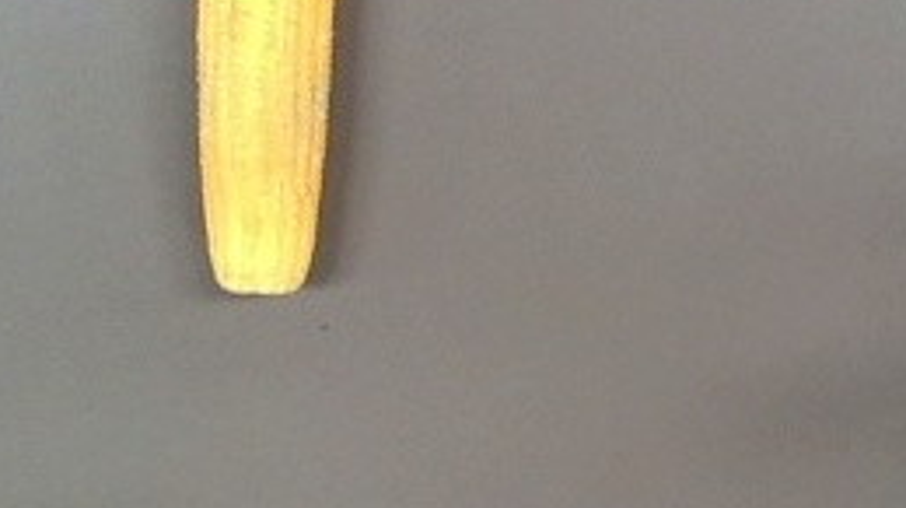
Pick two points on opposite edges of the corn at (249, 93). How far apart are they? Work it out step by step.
True span ~ 4.6 cm
Edge pixels: (202, 92), (327, 97)
Span in pixels = sqrt((327 - 202)**2 + (97 - 92)**2) = 125 px
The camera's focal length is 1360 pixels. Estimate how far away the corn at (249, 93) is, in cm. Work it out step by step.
Depth = focal length * true span / span in pixels = 1360 * 4.6 / 125 = 50.0 cm
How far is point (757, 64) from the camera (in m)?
0.567
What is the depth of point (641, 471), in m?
0.597
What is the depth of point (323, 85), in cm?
52.0
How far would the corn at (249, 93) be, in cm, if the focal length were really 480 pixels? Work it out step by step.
Depth = focal length * true span / span in pixels = 480 * 4.6 / 125 = 17.7 cm
